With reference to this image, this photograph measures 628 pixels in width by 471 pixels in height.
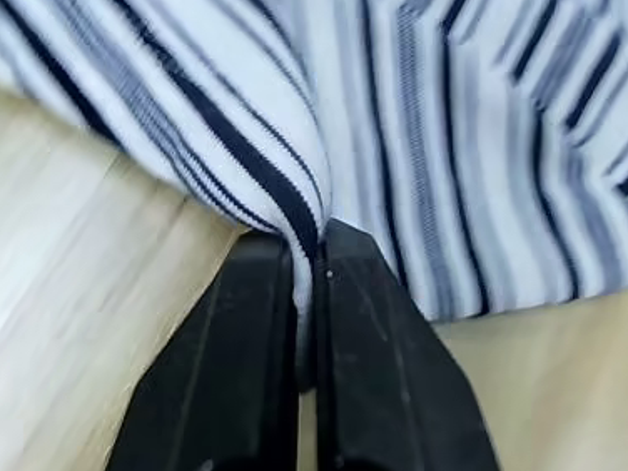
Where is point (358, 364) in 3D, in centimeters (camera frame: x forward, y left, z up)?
(6.1, -0.5, -1.5)

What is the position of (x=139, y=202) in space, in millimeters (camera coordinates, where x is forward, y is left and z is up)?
(96, 33, 6)

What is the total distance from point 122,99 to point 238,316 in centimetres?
5.1

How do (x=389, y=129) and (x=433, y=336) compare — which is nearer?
(x=433, y=336)

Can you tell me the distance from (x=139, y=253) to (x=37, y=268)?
0.059ft

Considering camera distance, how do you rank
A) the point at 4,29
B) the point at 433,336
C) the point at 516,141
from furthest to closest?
the point at 516,141 → the point at 4,29 → the point at 433,336

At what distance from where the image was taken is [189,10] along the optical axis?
0.318ft

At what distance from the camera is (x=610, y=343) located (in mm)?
117

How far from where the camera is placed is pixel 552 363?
113 mm

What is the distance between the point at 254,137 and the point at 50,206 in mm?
40

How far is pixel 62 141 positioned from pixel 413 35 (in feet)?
0.25

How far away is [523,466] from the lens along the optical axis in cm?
10.7

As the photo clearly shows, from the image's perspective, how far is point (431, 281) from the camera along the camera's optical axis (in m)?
0.10

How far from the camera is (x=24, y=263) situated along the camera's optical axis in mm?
94

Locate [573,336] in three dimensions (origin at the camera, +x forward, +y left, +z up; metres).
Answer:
(0.114, -0.058, -0.023)

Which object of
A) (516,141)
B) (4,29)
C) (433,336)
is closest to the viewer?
(433,336)

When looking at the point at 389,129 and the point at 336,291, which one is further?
the point at 389,129

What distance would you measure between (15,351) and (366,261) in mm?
65

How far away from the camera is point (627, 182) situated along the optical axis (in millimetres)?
117

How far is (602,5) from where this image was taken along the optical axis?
4.80 inches

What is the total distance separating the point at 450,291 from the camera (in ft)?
0.34

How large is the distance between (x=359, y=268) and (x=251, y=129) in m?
0.04

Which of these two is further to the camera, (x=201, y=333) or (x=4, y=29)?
(x=4, y=29)
